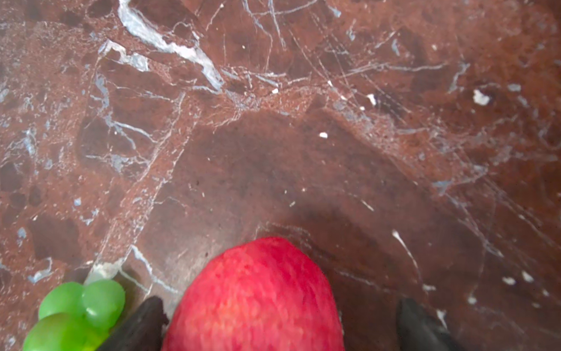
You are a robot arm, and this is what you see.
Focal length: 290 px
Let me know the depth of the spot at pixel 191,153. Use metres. 0.14 m
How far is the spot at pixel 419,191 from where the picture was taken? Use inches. 5 in
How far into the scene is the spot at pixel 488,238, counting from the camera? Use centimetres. 11 cm
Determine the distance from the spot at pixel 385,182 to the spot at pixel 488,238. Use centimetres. 4 cm
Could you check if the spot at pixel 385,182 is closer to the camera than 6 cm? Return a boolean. false
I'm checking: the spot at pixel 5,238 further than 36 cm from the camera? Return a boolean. false
